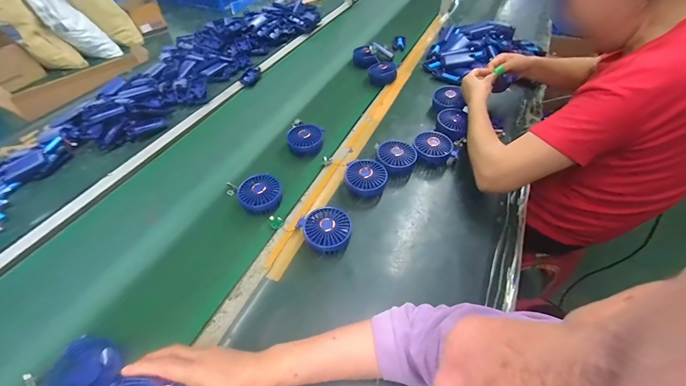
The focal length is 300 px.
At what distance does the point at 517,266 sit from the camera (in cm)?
54.4

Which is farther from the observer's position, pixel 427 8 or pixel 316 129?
pixel 427 8

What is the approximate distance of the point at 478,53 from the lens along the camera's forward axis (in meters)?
0.90

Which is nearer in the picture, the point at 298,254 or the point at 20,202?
the point at 298,254

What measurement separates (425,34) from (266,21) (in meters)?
0.61

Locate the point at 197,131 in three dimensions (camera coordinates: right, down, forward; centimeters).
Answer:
(-37.1, -15.7, 76.6)

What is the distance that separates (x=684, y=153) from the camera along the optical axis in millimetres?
468

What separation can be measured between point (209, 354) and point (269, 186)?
32.4cm

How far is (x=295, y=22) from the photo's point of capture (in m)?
1.15

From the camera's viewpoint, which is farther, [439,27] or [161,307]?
[439,27]

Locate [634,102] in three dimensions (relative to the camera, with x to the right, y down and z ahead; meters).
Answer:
(0.435, -0.136, 0.447)

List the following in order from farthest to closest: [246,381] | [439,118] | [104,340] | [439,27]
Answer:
[439,27]
[439,118]
[104,340]
[246,381]

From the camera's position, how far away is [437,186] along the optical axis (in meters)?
0.66

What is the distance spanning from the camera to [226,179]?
70.6 centimetres

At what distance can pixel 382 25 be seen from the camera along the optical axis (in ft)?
3.82

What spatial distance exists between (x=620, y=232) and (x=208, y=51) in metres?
1.25

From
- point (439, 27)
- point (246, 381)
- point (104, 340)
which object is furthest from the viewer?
point (439, 27)

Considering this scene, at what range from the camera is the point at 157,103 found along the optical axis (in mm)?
839

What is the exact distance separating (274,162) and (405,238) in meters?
0.38

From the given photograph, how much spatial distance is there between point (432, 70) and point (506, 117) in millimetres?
275

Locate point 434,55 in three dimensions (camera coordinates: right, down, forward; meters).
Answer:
(0.296, -0.444, 0.964)

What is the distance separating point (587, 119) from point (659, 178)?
0.19 metres

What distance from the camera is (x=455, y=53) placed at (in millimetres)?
910
